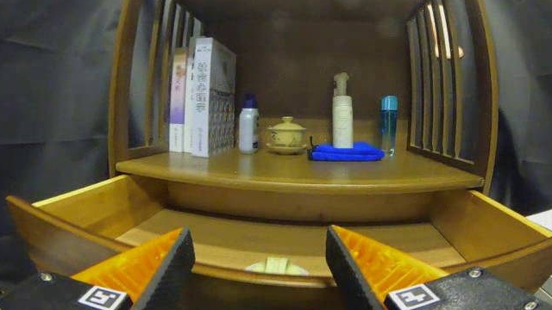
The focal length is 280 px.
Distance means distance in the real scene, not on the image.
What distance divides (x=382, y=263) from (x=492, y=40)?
36.4 centimetres

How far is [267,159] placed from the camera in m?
0.498

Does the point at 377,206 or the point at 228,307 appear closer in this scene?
the point at 228,307

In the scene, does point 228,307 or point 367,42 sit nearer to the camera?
point 228,307

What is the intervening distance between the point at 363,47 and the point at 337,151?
31.8 centimetres

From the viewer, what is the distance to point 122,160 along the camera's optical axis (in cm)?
38.9

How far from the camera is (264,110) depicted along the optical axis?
66.3 cm

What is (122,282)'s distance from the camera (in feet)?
0.302

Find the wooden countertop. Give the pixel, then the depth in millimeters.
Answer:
(293, 170), 427 millimeters

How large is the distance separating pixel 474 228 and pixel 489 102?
0.618 feet

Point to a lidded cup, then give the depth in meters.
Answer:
(286, 134), 0.544 meters

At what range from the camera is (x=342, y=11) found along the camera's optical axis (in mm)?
534

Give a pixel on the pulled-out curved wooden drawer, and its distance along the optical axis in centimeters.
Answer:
(293, 247), 36.0 centimeters

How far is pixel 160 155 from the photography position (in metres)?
0.477

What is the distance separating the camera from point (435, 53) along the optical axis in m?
0.462

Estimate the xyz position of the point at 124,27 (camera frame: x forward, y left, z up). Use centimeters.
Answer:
(34.4, 23.2, 21.5)

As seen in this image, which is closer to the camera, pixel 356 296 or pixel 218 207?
pixel 356 296

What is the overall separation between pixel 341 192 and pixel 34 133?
89.8cm

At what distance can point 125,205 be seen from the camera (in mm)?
359

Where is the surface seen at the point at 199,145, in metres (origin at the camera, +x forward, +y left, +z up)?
(0.487, 0.134, 0.018)

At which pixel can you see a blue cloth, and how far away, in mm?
(348,153), 502 mm
